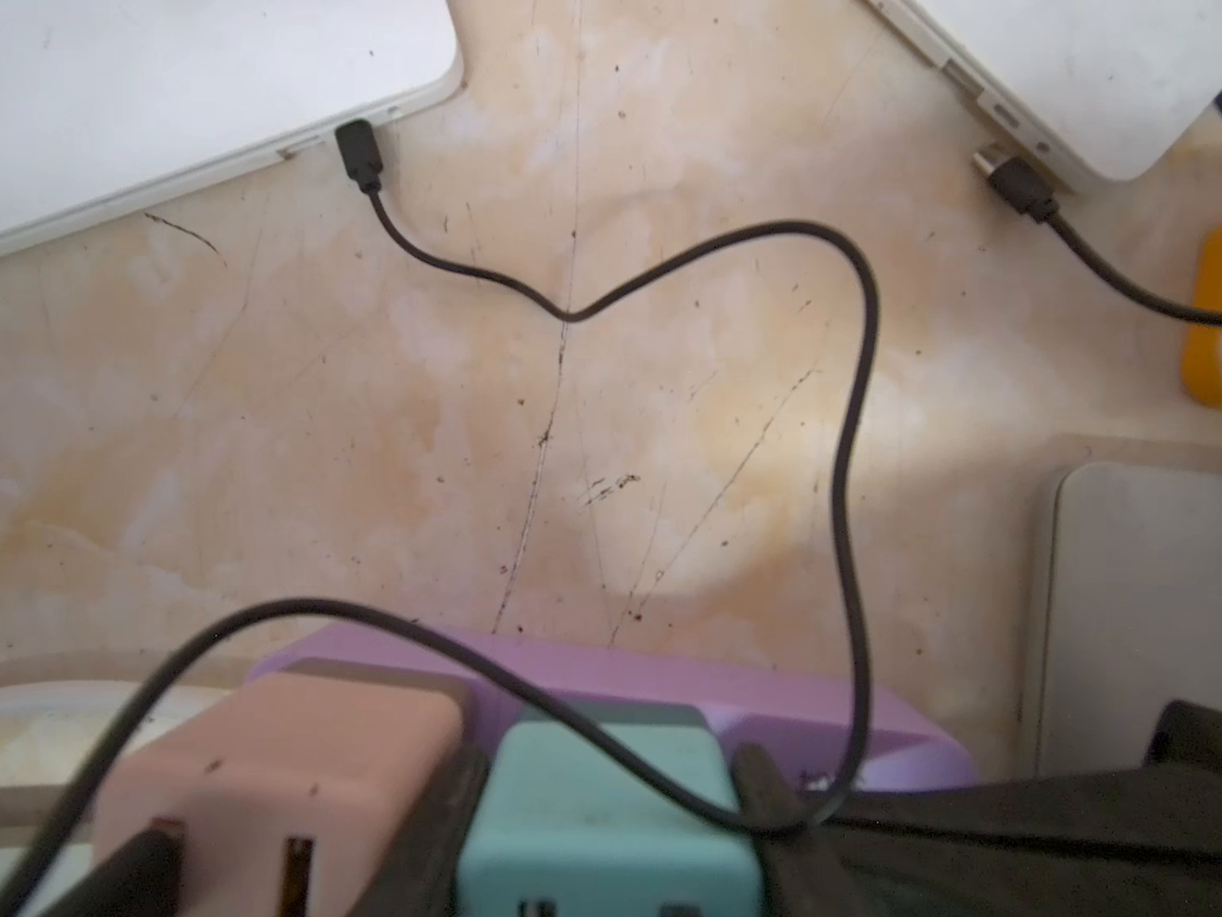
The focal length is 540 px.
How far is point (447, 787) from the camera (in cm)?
8.2
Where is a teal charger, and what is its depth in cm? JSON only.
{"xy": [584, 852], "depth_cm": 6.9}
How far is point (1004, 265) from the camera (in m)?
0.147
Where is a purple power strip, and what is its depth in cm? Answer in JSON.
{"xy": [907, 740], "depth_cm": 11.7}
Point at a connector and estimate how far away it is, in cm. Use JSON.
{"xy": [1007, 170], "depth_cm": 14.1}
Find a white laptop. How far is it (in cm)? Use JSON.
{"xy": [28, 117], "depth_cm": 13.9}
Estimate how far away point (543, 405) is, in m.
0.147
